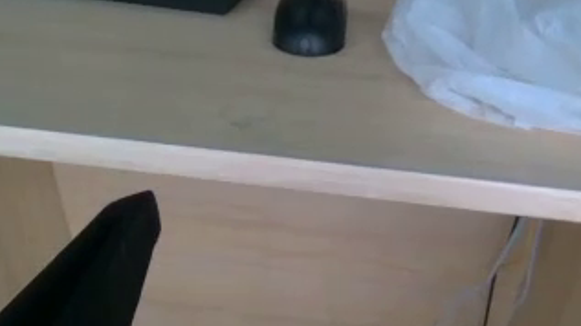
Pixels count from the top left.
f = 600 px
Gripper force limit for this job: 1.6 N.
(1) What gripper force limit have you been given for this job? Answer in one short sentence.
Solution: The gripper force limit is 1.6 N.
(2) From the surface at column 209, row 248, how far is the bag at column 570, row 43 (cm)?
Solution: The direct distance between the surface at column 209, row 248 and the bag at column 570, row 43 works out to 72.8 centimeters.
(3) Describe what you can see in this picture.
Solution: A light wooden desk seen from above its front edge, with a white plastic bag and some black objects on top, pale cables hanging below and a dark gripper finger at the lower left.
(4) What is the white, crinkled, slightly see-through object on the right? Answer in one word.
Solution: Bag
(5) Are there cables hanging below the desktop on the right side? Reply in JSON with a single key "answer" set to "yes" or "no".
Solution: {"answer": "yes"}
